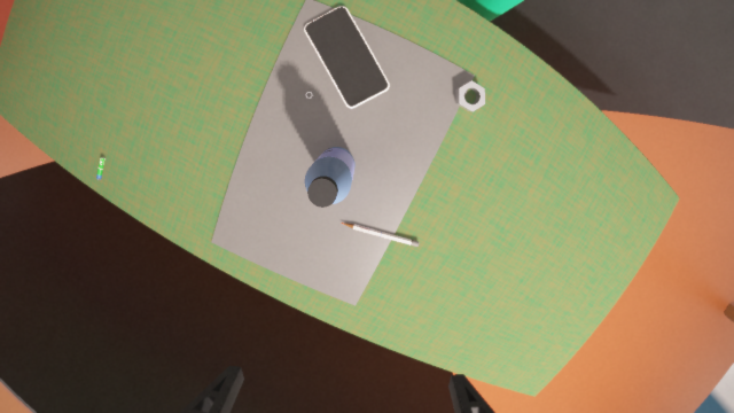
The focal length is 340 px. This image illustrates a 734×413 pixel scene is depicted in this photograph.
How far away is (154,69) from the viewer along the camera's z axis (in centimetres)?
44.6

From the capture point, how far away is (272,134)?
48.0cm

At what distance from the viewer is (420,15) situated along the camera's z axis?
1.412ft

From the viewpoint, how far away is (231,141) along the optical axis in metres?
0.484

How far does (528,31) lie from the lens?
0.760m

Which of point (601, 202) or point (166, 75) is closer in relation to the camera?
point (166, 75)

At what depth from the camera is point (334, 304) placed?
1.859 feet

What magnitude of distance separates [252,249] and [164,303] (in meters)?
0.374

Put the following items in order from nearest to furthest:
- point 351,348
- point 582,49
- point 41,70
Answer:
point 41,70
point 582,49
point 351,348

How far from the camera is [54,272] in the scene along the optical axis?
528 millimetres

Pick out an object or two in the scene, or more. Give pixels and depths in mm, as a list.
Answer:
- bottle (333, 171): 360 mm
- pencil (382, 234): 516 mm
- phone (346, 56): 439 mm
- nut (477, 92): 448 mm
- battery (100, 168): 484 mm

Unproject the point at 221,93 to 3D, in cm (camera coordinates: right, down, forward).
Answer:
(-22.1, -17.2, 46.2)

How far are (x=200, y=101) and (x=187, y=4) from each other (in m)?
0.167

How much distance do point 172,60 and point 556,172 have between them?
2.141 ft

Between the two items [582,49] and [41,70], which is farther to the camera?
[582,49]

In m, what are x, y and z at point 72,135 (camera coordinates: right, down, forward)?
(-0.575, -0.138, 0.473)

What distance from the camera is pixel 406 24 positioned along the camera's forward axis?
0.435 m

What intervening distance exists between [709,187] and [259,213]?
2.257 meters
